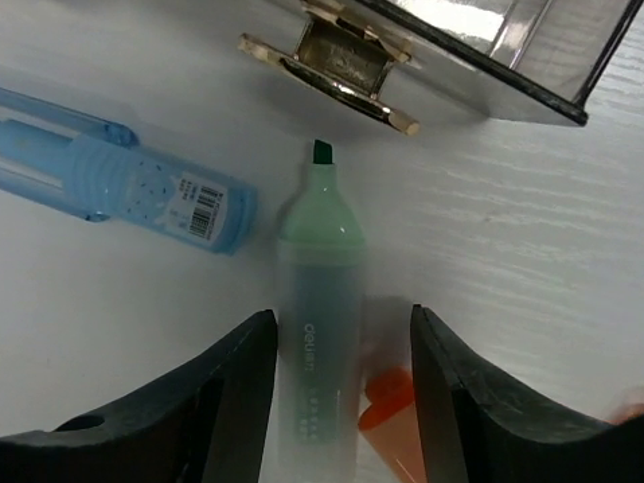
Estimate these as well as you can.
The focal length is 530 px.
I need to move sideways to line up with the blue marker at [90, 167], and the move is 6.4 cm left.
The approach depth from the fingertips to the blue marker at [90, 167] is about 2.2 cm.
